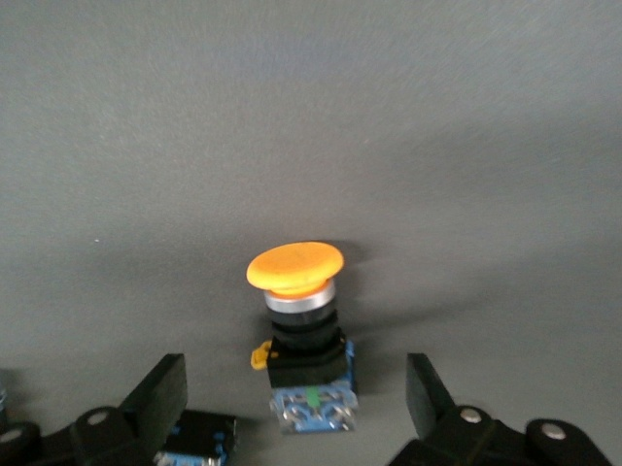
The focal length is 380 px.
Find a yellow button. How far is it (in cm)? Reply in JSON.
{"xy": [293, 271], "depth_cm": 15.0}
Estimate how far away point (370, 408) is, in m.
0.19
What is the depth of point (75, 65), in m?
0.16
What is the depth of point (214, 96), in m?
0.16
